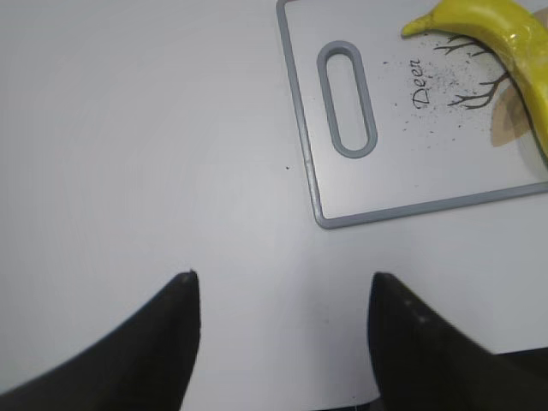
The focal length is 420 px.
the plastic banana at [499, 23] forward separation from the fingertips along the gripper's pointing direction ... 27.1 centimetres
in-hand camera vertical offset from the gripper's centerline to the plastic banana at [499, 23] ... up 8.1 centimetres
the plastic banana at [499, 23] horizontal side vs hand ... right
